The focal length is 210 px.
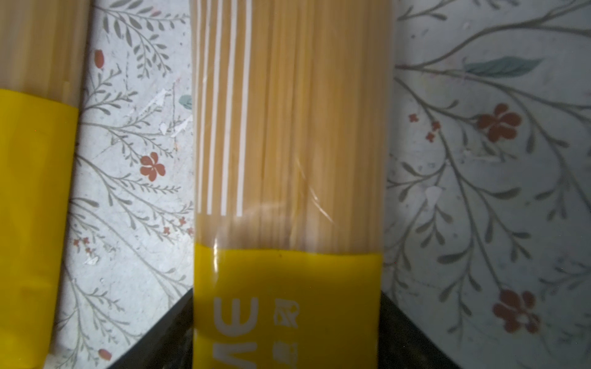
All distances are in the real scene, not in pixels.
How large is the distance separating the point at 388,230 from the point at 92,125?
0.526 feet

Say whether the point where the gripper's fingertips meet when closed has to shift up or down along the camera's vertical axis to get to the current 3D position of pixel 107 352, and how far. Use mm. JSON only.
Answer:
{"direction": "down", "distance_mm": 38}

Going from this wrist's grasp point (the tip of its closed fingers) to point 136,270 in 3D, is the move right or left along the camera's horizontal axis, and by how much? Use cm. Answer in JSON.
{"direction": "left", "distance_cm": 7.8}

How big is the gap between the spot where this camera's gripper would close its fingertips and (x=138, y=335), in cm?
8.3

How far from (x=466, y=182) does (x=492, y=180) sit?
0.034ft

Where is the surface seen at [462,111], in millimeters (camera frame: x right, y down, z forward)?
(77, -28, 90)

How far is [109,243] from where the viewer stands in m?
0.11

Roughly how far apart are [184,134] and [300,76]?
0.07 metres

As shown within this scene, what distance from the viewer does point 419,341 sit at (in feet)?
0.21

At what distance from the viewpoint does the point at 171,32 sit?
0.11 meters

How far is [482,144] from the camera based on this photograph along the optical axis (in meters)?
0.09

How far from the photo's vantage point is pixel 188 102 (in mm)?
105

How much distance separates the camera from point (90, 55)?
11.1 centimetres

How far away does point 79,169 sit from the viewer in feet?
0.37

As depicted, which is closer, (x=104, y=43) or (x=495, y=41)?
(x=495, y=41)

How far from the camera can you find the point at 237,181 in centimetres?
7.3

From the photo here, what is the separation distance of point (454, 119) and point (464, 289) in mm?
70

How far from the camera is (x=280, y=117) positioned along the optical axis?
74 mm

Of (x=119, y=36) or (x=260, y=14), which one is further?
(x=119, y=36)

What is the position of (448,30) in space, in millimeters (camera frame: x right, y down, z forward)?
(72, -61, 90)

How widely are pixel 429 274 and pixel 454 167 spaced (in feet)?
0.15

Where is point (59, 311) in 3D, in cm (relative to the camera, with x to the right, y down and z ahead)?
(-12.7, 7.0, 11.6)

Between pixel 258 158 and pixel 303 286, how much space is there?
44 mm

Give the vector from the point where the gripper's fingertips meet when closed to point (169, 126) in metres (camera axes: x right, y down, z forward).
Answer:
(-0.058, -0.076, 0.012)
